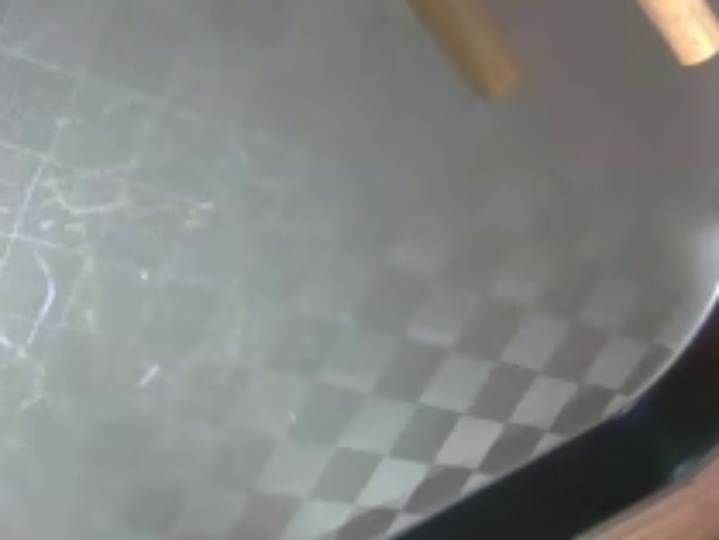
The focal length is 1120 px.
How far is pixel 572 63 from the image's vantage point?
7.45 inches

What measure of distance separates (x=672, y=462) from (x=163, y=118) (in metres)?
0.139

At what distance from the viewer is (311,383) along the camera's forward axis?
0.648 ft

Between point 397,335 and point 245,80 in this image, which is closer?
point 245,80

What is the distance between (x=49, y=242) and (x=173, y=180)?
0.020m

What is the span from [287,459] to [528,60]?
0.081 metres

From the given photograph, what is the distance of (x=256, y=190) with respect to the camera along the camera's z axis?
172 mm

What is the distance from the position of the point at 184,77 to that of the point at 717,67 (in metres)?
0.099

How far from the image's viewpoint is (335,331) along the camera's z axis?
0.637 ft

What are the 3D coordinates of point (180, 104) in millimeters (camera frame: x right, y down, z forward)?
(-26, -23, 159)

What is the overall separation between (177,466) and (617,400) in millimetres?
98

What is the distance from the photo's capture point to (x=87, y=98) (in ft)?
0.499

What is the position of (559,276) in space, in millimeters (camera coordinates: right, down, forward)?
(36, 2, 213)

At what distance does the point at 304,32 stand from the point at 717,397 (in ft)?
0.425

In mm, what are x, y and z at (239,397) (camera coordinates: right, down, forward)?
(-21, 22, 192)

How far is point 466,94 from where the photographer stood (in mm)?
182

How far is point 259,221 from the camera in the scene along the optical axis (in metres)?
0.176

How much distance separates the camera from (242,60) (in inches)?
6.31

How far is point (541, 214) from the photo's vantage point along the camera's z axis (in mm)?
203

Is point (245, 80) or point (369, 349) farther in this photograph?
point (369, 349)
